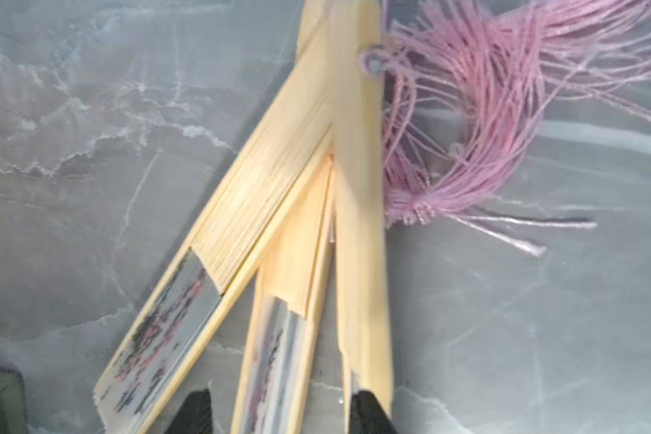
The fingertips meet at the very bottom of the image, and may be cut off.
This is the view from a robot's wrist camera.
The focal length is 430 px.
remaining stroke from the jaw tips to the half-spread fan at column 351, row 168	5.6 centimetres.
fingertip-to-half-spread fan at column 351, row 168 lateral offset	2.1 centimetres right.
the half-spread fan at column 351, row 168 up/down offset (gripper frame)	3.0 centimetres up.
